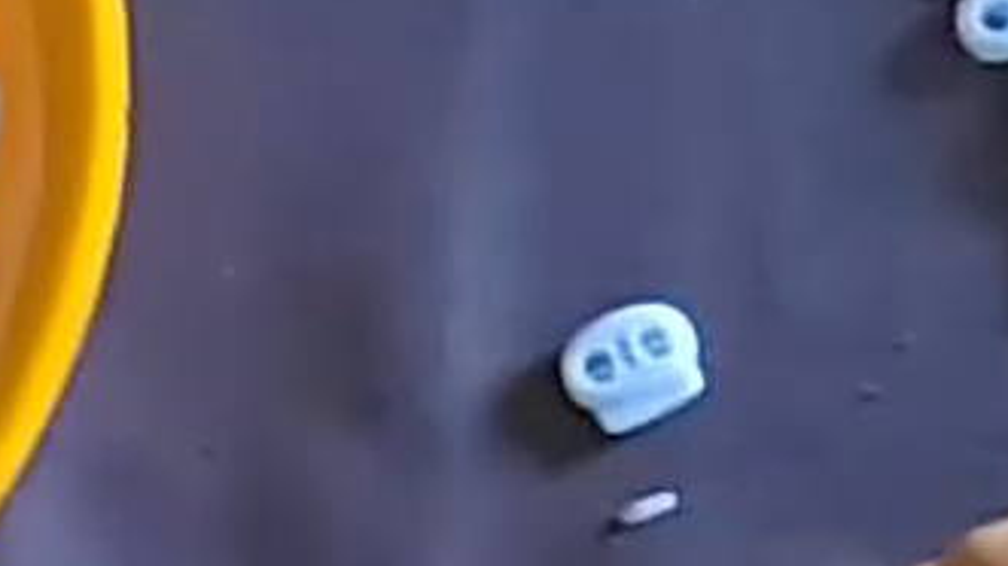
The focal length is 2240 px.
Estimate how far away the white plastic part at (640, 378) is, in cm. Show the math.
Edges: (567, 399), (698, 334)
Real size ≈ 2.4 cm
Apparent size = √((698 - 567)² + (399 - 334)²) = 146 px
Depth = focal length × real size / apparent size = 2240 × 2.4 / 146 = 36.8 cm
